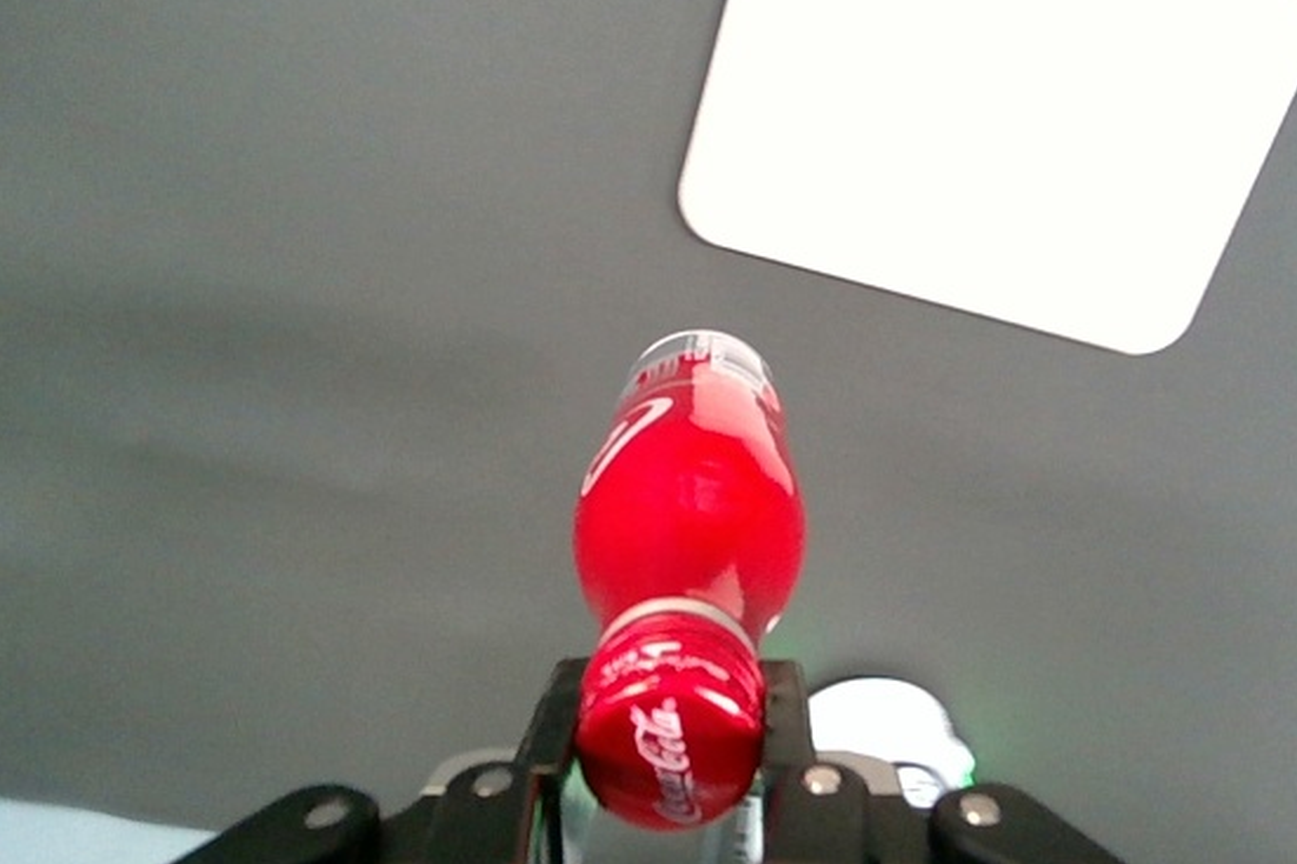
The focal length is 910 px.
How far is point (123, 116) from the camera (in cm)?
56.0
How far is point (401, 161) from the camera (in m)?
0.583
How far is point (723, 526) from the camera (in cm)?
17.1
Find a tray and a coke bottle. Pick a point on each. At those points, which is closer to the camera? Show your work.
Tray: at (996, 116), depth ≈ 60.1 cm
Coke bottle: at (688, 504), depth ≈ 17.2 cm
Depths: 17.2 < 60.1
Answer: coke bottle
